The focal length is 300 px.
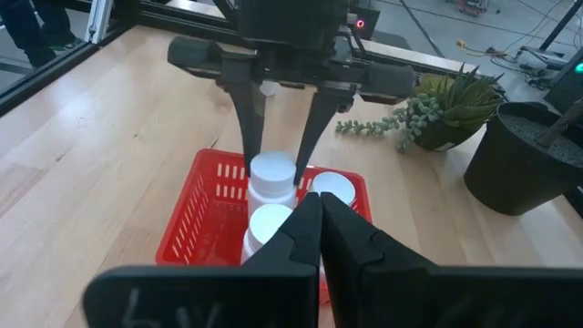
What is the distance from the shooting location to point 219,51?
0.227 metres

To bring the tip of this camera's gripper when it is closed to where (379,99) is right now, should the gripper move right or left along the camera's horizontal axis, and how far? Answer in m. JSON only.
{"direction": "right", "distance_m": 0.057}

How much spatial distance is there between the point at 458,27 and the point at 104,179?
461.1cm

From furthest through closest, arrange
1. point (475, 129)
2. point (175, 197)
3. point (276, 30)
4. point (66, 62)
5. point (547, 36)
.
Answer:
point (547, 36)
point (66, 62)
point (475, 129)
point (175, 197)
point (276, 30)

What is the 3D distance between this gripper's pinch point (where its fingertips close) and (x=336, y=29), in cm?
11.5

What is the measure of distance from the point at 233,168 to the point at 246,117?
63 mm

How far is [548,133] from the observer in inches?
12.79

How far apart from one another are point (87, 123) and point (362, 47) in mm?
498

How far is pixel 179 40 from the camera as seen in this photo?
0.739ft

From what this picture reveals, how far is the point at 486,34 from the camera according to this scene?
12.470 ft

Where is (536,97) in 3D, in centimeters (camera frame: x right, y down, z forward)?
(241.3, -64.7, 287.5)

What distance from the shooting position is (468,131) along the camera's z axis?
381 mm

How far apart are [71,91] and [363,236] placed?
1.461 ft

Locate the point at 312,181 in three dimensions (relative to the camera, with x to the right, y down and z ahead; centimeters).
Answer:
(1.9, 1.5, 24.6)

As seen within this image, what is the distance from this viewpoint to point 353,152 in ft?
1.297

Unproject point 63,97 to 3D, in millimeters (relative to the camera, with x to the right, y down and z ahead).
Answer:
(-286, -83, 368)

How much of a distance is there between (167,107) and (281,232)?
1.206 feet

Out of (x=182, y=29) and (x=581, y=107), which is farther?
(x=182, y=29)

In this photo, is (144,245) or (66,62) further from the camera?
(66,62)

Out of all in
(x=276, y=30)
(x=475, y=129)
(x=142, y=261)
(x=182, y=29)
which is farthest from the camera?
(x=182, y=29)

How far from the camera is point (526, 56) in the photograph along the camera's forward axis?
3439mm

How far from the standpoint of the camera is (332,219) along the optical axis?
85 mm

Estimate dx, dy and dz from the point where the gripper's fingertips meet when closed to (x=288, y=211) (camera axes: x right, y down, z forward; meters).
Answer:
(-0.012, 0.017, 0.110)

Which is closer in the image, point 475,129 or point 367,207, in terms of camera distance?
point 367,207

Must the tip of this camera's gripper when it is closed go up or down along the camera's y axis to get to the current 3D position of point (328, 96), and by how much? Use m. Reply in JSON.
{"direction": "up", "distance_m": 0.068}

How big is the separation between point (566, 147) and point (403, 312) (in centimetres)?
42.0

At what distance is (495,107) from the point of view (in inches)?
13.83
